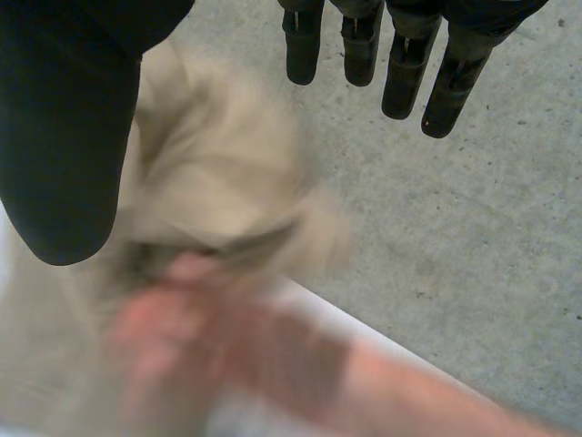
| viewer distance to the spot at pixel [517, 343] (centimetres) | 63 |
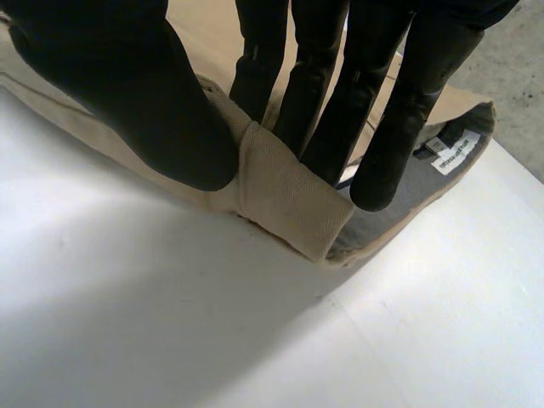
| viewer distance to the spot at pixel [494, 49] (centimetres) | 54 |
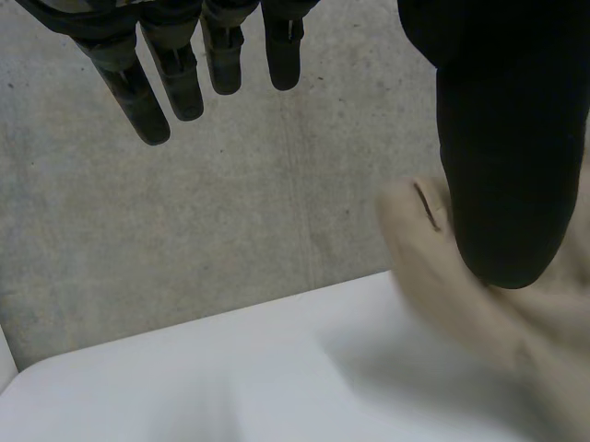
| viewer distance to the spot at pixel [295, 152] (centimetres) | 72 |
